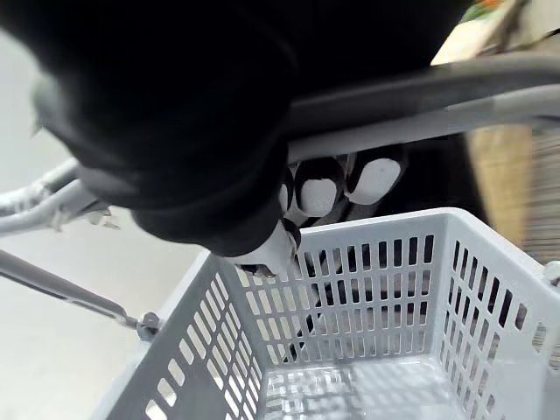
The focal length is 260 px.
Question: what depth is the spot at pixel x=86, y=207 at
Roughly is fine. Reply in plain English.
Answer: Depth: 12 cm.

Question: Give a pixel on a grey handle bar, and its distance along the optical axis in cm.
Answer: x=419, y=97, 9 cm

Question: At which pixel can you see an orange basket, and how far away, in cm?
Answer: The camera can't see the orange basket from here.

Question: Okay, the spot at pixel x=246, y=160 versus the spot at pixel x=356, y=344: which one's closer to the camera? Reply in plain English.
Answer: The nearer one is the spot at pixel x=246, y=160.

